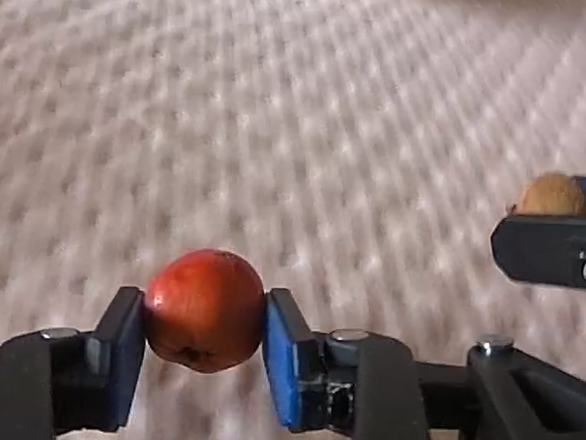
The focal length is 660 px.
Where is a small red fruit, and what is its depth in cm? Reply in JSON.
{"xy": [204, 299], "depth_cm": 13.8}
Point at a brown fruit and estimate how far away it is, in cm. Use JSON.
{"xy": [552, 192], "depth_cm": 16.7}
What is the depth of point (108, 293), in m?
0.198
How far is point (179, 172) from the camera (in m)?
0.243
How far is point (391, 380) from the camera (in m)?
0.087
